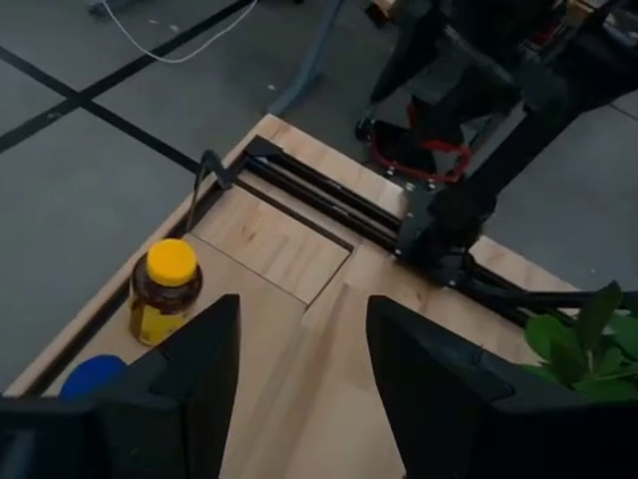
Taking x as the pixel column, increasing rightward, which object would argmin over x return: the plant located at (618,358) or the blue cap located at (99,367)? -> the blue cap
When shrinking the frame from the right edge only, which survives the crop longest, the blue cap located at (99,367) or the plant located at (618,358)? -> the blue cap
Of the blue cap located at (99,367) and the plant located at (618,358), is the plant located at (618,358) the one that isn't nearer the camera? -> no
